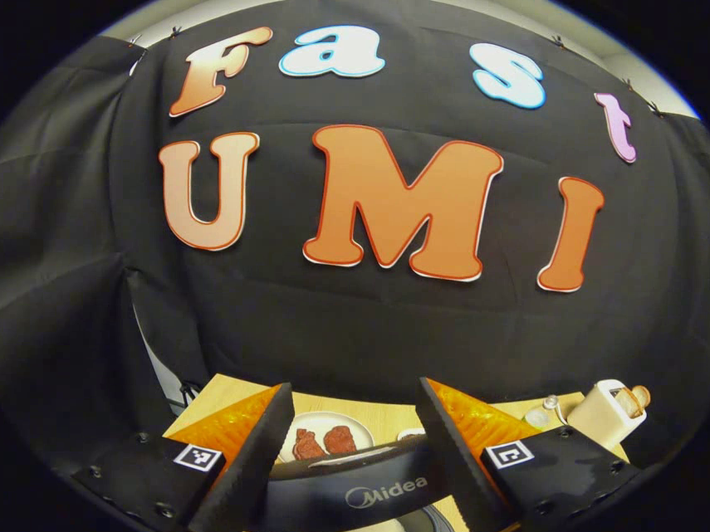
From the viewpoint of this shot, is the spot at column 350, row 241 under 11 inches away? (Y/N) N
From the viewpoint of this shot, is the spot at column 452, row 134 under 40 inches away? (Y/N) Y
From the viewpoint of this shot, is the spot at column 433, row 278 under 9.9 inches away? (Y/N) N
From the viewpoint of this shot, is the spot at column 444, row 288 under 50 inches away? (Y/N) Y
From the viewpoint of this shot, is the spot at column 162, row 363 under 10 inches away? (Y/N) N
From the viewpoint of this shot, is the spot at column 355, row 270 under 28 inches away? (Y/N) Y
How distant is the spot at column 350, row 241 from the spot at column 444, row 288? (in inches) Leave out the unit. 8.7
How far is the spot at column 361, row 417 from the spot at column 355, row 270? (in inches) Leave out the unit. 15.6
